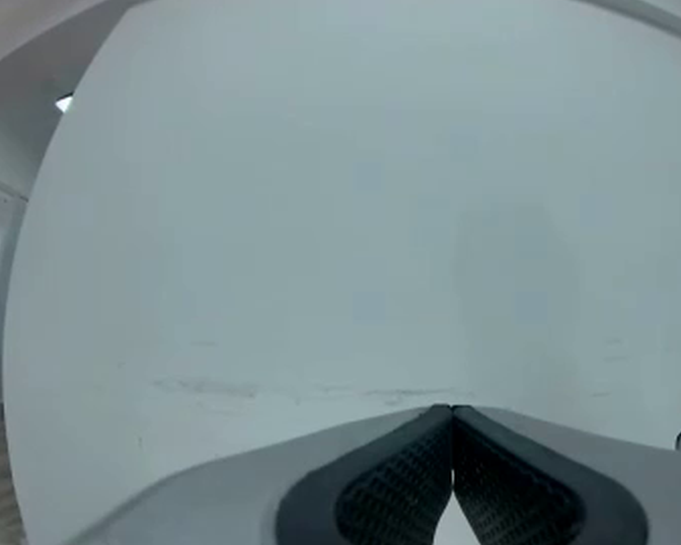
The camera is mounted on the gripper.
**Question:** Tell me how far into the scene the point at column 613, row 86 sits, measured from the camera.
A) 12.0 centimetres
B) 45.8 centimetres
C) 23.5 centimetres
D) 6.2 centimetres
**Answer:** B

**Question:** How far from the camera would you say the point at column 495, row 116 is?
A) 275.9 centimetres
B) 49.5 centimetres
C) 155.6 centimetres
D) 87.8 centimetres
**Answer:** B

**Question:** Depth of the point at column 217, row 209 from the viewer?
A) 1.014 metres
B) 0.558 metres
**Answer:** B

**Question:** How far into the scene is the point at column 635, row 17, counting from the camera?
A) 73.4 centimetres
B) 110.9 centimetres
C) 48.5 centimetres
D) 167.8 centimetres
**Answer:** C

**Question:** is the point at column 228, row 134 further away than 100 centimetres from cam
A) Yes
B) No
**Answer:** B

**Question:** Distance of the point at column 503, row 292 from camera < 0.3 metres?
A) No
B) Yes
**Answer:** A

